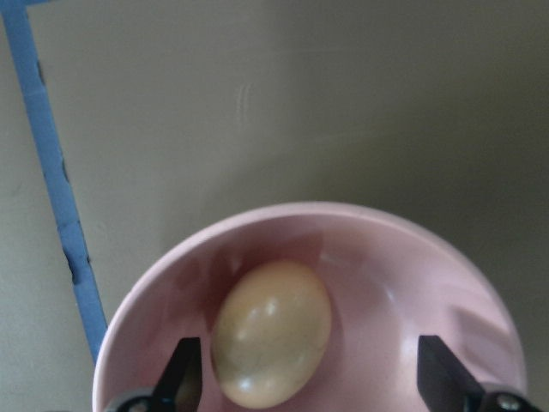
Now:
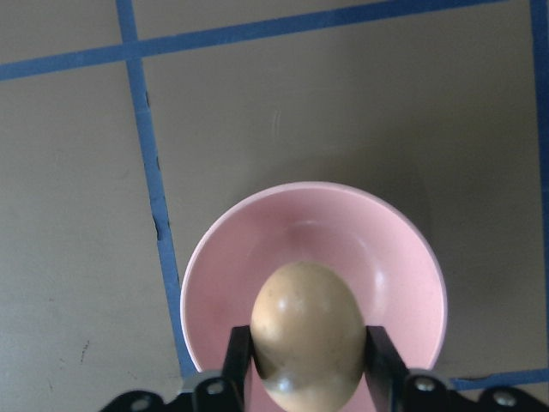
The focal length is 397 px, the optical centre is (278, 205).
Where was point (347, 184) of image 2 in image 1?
[352, 191]
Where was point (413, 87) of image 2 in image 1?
[445, 44]
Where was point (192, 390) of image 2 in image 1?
on the gripper
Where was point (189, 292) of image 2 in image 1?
[108, 389]
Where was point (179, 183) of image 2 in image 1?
[100, 199]
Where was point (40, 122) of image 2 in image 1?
out of view
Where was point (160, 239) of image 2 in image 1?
[78, 282]
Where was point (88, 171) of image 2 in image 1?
out of view
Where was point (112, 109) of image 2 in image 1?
out of view
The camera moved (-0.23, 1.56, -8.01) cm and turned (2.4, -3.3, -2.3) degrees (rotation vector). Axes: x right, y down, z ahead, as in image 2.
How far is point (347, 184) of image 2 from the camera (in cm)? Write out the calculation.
In image 1: (352, 191)
Lens distortion: small
Corrected for the turn = (352, 191) rotated by (-2.4, 3.3, 2.3) degrees = (376, 211)
Shift in x = 376 - 347 = 29 px
Pixels from centre = 376 - 278 = 98 px
Depth = (focal length * move right - pixels from centre * move ahead) / shift = (397 * (-0.23) - 98 * (-8.01)) / 29 = (-91.31 - (-784.98)) / 29 = 693.67 / 29 = 23.9 cm
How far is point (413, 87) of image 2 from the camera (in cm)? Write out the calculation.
In image 1: (445, 44)
Lens distortion: small
Corrected for the turn = (445, 44) rotated by (-2.4, 3.3, 2.3) degrees = (476, 66)
Shift in x = 476 - 413 = 63 px
Pixels from centre = 476 - 278 = 198 px
Depth = (focal length * move right - pixels from centre * move ahead) / shift = (397 * (-0.23) - 198 * (-8.01)) / 63 = (-91.31 - (-1585.98)) / 63 = 1494.67 / 63 = 23.7 cm
